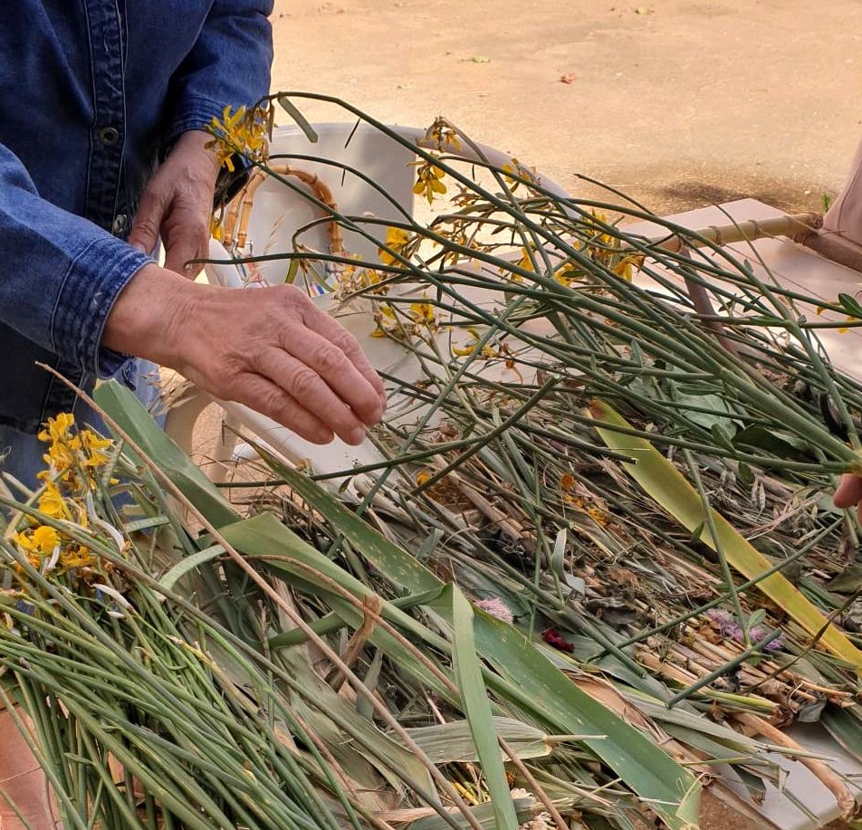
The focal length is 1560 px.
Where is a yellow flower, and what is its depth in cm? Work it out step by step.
Pixel: (241, 134)
Endpoints: (215, 152), (271, 110)
Size in pixels = sqrt((271 - 215)^2 + (152 - 110)^2) = 70 px
Actual size ≈ 4.6 cm
Depth = focal length * actual size / size in pixels = 1560 * 4.6 / 70 = 102.5 cm
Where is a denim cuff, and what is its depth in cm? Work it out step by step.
Pixel: (93, 303)
Endpoints: (77, 365), (111, 236)
Size in pixels = sqrt((111 - 77)^2 + (365 - 236)^2) = 133 px
Actual size ≈ 8.7 cm
Depth = focal length * actual size / size in pixels = 1560 * 8.7 / 133 = 102.0 cm
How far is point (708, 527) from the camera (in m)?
1.023
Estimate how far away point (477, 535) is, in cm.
107.1
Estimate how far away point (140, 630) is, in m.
0.819
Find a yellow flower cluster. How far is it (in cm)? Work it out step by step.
Pixel: (64, 496)
Endpoints: (50, 568), (73, 416)
Size in pixels = sqrt((73 - 50)^2 + (568 - 416)^2) = 154 px
Actual size ≈ 8.8 cm
Depth = focal length * actual size / size in pixels = 1560 * 8.8 / 154 = 89.1 cm
